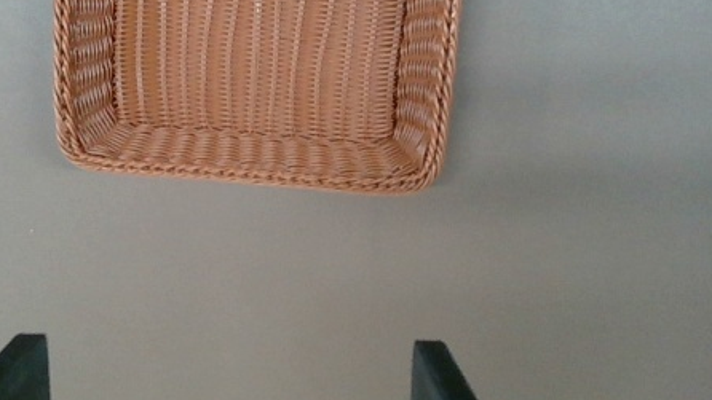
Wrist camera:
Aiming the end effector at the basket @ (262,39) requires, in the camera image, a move up.
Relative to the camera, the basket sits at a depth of 23.0 inches.
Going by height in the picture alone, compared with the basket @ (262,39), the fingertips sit lower.
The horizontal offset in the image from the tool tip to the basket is 0.1 inches right.
